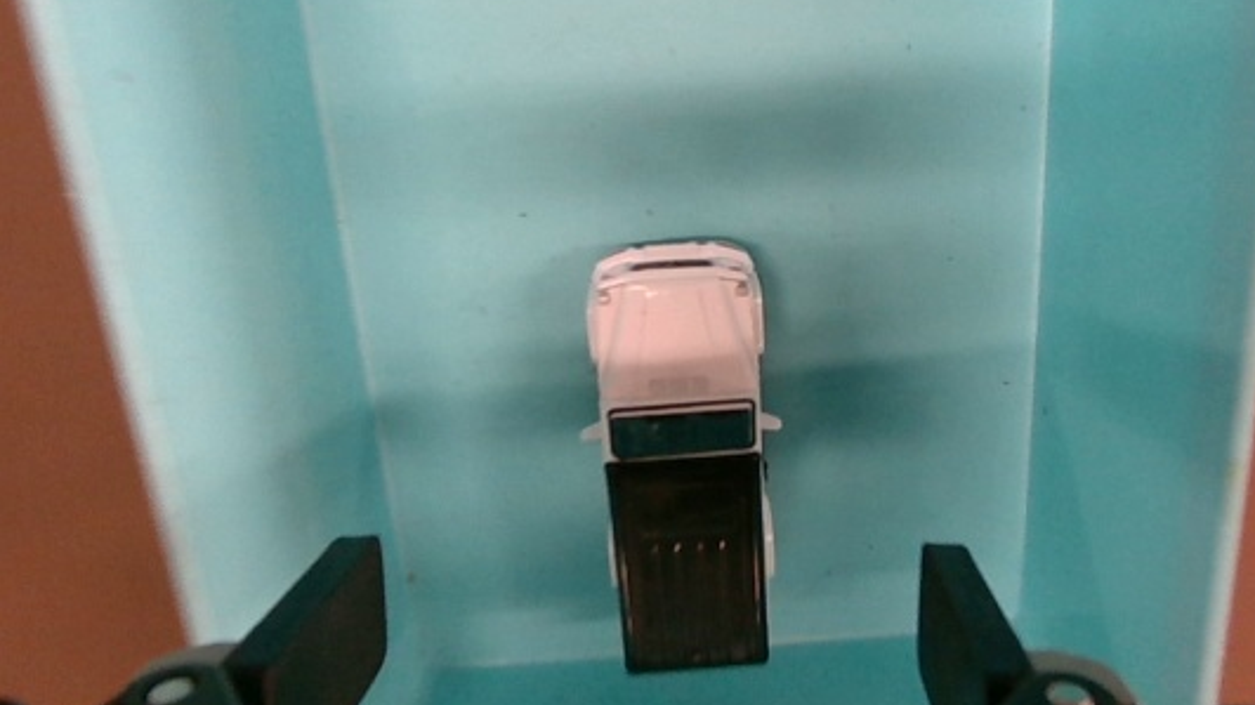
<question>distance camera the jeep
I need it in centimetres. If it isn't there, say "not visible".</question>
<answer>25.6 centimeters, roughly.</answer>
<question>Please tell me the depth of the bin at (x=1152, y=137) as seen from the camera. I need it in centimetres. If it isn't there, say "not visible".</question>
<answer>Roughly 22.4 centimeters from the viewpoint.</answer>
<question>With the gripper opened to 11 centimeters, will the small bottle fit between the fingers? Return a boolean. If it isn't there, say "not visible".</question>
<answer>not visible</answer>
